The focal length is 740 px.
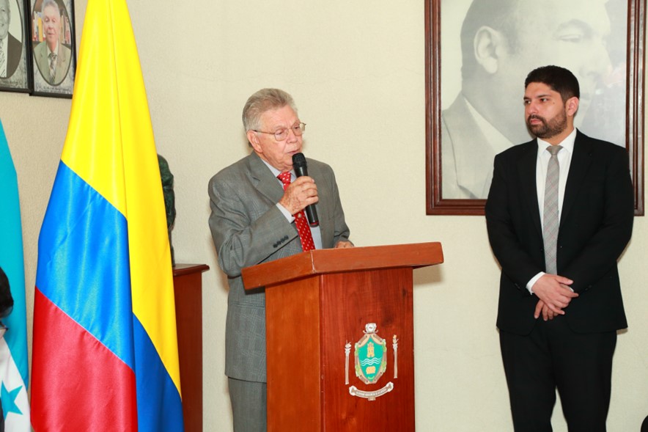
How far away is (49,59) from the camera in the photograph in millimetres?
3385

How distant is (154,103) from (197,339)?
4.51ft

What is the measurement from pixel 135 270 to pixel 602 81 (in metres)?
2.52

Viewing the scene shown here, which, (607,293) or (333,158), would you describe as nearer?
(607,293)

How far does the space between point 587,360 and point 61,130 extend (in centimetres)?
265

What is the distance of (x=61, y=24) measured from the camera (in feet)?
11.5

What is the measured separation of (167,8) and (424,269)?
6.77 feet

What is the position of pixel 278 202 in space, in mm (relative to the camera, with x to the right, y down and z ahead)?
(-154, -47, 2504)

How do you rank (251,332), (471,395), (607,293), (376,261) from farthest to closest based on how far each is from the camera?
(471,395) > (607,293) > (251,332) > (376,261)

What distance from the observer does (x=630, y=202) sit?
10.7ft

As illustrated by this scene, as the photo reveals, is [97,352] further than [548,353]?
No

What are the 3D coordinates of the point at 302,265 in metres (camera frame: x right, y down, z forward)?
(-0.06, 0.14, 2.05)

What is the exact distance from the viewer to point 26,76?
322cm

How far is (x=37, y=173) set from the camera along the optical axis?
3361 millimetres

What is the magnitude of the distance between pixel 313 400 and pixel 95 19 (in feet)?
4.31

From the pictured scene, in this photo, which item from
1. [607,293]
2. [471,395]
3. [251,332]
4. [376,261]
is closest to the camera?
[376,261]

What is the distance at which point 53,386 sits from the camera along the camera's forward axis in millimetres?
2131

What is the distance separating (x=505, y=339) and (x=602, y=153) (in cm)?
96

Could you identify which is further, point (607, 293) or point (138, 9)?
point (138, 9)

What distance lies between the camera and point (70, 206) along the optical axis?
2.18m

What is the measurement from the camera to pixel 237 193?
2639mm

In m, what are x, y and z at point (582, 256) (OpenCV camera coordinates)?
(1.11, 0.17, 3.17)

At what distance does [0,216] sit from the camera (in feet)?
7.83
